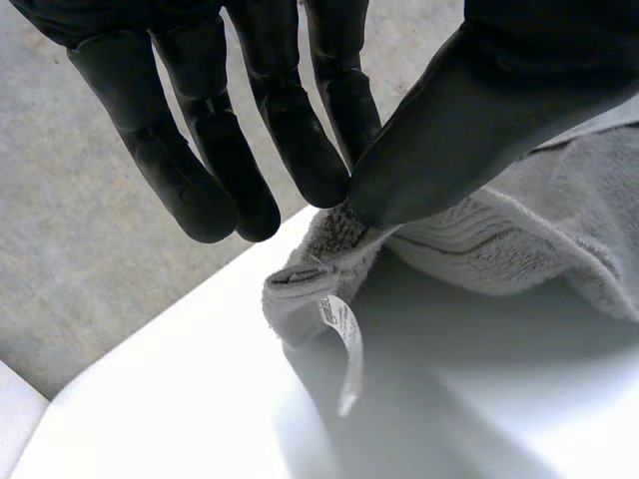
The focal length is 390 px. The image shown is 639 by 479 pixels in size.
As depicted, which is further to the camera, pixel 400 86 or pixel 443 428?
pixel 400 86

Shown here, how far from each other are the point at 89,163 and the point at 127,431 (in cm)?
39.1

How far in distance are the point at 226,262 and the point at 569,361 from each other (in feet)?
1.808

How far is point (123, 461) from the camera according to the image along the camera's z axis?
326 millimetres

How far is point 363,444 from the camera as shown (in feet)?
0.676

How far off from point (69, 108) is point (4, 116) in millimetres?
78

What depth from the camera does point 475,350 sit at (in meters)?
0.216

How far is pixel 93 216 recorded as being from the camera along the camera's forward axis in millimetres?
582

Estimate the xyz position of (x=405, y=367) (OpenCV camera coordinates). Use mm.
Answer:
(51, 75, 233)

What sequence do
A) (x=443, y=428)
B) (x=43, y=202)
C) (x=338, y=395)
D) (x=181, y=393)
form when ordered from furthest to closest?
(x=43, y=202) → (x=181, y=393) → (x=338, y=395) → (x=443, y=428)

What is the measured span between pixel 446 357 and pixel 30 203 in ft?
1.960

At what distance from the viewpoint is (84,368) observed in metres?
0.610

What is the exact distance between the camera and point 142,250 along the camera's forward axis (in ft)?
2.012

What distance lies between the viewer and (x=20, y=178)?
21.36 inches

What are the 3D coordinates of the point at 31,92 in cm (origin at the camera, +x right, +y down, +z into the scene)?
(-39.5, -20.6, 53.0)

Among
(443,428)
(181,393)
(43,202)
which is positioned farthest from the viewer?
(43,202)

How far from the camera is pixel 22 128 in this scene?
53.4 centimetres

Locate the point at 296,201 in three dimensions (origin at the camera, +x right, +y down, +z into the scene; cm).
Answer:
(-4.3, -7.3, 68.8)

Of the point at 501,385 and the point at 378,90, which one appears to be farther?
the point at 378,90

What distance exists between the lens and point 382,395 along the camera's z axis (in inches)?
8.88

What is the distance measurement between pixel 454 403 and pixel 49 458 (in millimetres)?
445

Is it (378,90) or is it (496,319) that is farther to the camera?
(378,90)
